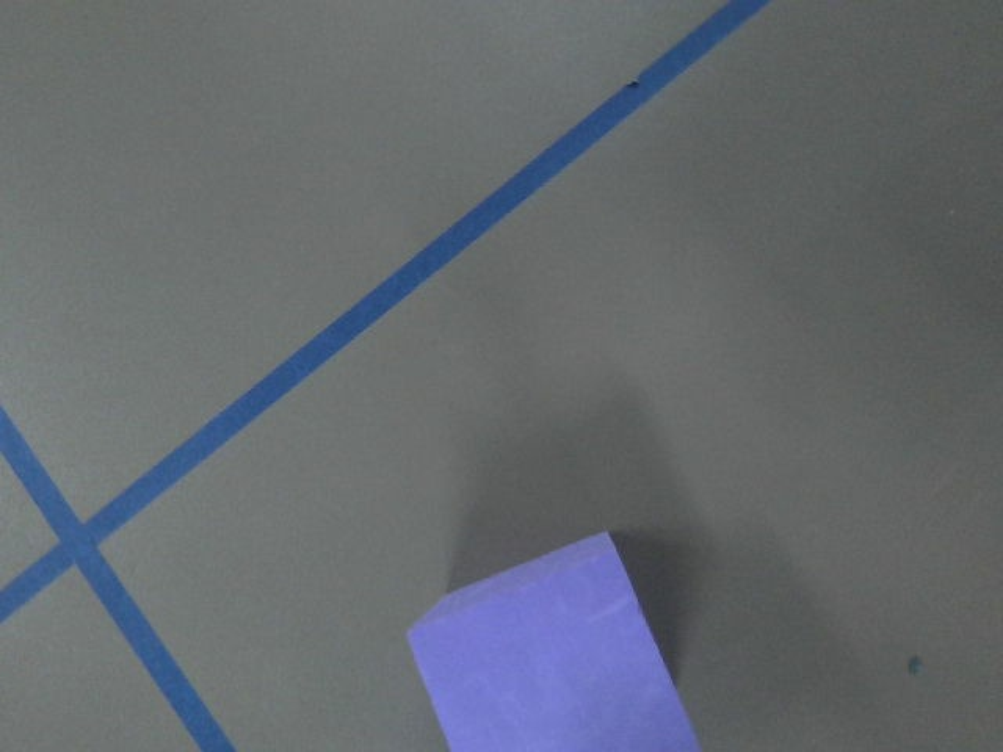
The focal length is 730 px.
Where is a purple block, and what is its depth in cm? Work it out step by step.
Location: (538, 658)
Edges: (441, 725), (652, 641)
Size in the image = √((652 - 441)² + (725 - 641)²) = 227 px
Actual size ≈ 5.9 cm
Depth = focal length × actual size / size in the image = 730 × 5.9 / 227 = 19.0 cm
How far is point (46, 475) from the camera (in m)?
0.275
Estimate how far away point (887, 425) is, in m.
0.250
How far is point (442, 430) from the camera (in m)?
0.264
